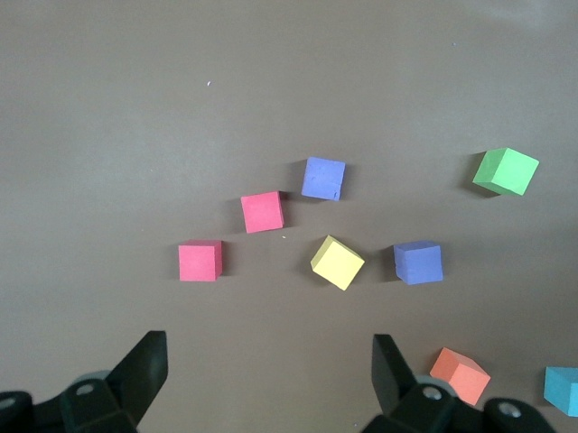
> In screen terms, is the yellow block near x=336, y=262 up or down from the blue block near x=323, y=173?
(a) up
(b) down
(b) down
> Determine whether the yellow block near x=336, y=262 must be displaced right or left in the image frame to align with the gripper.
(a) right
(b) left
(b) left
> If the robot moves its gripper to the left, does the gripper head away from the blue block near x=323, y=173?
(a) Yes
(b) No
(a) Yes
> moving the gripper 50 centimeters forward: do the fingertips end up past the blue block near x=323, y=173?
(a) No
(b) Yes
(b) Yes
